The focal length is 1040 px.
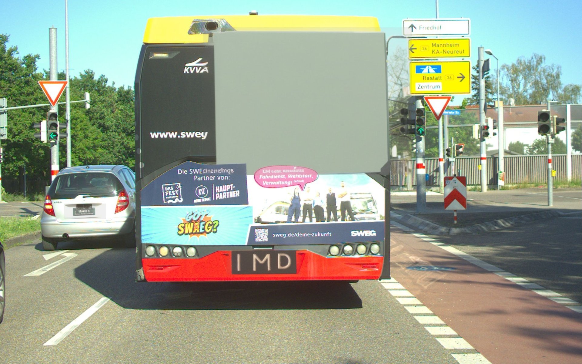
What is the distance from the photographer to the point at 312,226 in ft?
33.0

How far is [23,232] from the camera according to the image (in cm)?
2233

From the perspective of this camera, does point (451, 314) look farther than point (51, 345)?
Yes

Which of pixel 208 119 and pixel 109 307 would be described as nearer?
pixel 208 119

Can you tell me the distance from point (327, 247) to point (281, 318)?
3.15ft

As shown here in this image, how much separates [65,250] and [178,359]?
1172 centimetres

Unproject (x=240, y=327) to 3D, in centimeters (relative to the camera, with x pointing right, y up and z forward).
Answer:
(-46, -141, 990)

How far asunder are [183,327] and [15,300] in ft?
10.6

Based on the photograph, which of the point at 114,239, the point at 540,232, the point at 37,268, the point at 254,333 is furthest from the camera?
the point at 540,232

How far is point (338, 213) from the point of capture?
1014 cm

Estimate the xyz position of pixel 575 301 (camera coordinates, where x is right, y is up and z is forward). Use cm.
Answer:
(327, -140, 1186)

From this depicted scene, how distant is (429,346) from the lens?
8956mm

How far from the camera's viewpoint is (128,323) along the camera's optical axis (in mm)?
10148

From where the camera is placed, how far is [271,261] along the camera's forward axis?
1022 centimetres

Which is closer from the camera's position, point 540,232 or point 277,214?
point 277,214

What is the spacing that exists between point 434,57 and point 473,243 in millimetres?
11270

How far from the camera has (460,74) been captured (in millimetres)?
30575

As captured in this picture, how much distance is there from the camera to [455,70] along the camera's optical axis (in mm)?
30591

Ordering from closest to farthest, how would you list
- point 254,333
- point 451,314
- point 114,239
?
point 254,333 → point 451,314 → point 114,239

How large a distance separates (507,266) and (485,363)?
8068 millimetres

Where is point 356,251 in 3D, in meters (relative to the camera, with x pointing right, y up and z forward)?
(0.66, -0.71, 10.17)

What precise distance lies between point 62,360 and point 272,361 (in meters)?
1.66

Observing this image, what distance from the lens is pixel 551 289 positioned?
13.1 meters
